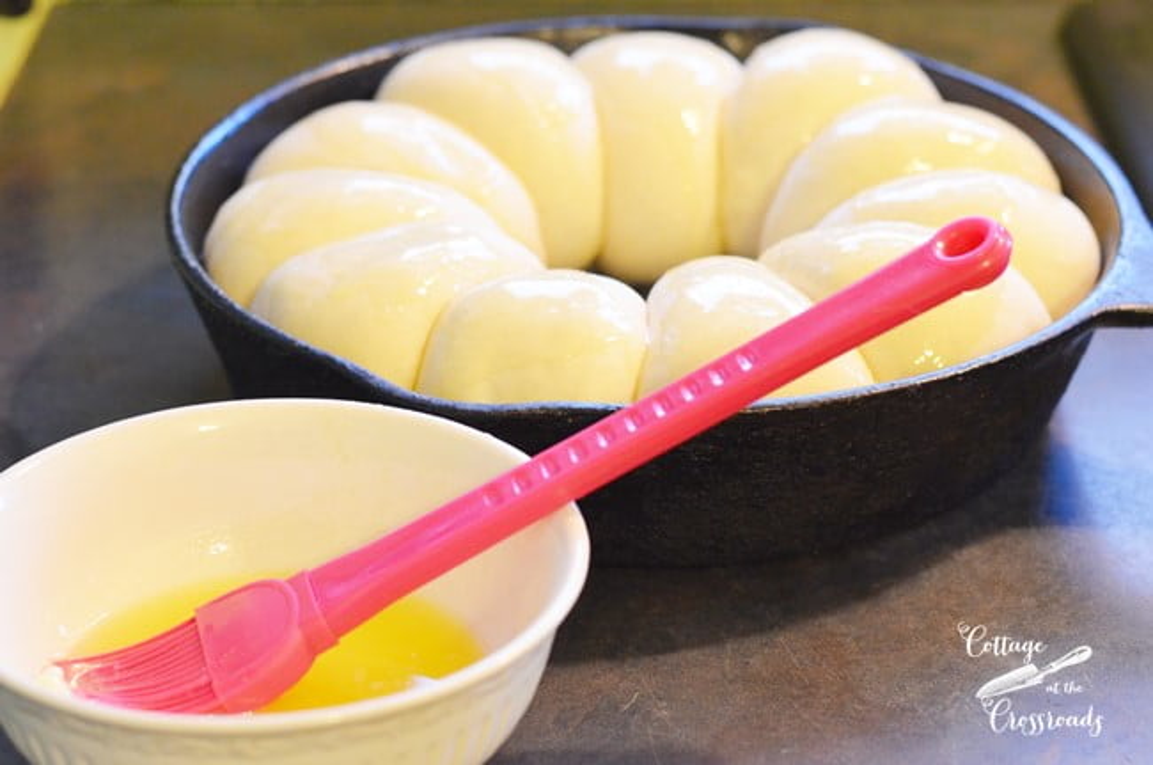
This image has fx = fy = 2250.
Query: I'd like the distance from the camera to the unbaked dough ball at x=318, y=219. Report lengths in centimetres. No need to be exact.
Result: Around 55 cm.
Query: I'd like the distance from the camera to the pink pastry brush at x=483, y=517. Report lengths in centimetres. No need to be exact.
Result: Around 42 cm.
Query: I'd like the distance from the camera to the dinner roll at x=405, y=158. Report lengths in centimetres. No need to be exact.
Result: Around 58 cm.
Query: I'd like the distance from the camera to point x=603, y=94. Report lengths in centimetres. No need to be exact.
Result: Around 62 cm.
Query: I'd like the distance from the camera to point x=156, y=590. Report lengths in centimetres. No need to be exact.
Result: Around 45 cm.
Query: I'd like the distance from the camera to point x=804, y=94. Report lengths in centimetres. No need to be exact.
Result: Around 61 cm.
